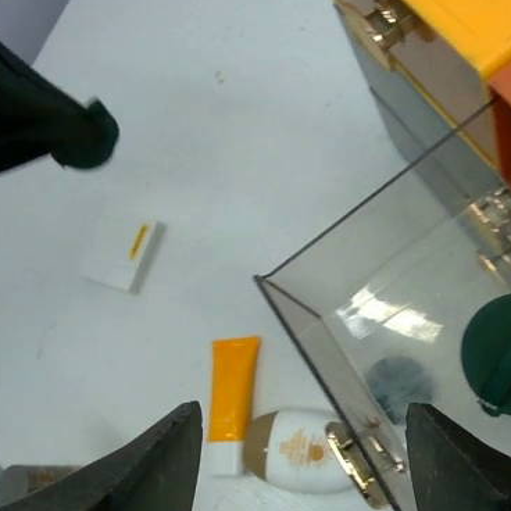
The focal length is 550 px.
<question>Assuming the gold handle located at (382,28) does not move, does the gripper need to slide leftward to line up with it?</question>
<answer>No</answer>
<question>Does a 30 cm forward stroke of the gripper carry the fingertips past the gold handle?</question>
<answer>Yes</answer>
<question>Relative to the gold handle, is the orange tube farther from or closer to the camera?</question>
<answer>Farther</answer>
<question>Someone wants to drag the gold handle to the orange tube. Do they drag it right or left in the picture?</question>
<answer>Left</answer>
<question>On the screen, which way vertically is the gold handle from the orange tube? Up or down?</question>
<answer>Up</answer>
